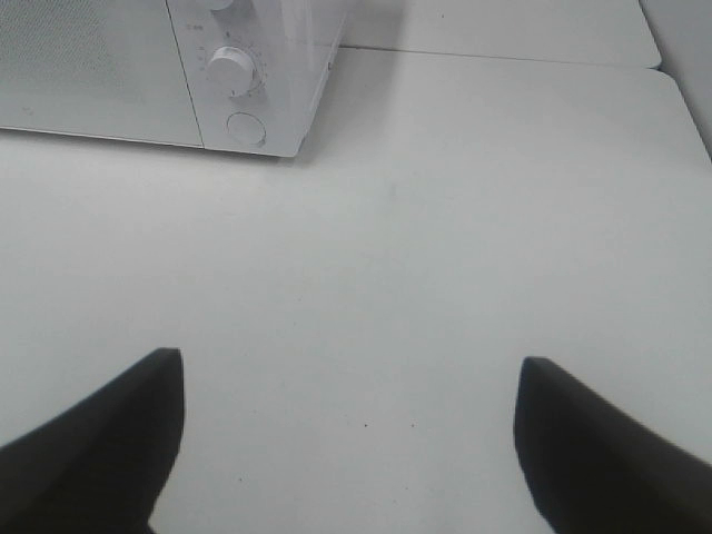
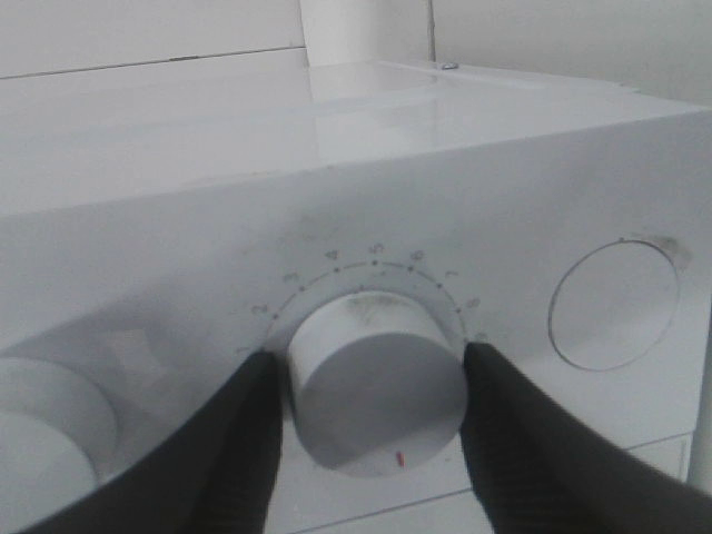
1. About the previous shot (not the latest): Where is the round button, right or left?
left
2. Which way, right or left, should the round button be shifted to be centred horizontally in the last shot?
left
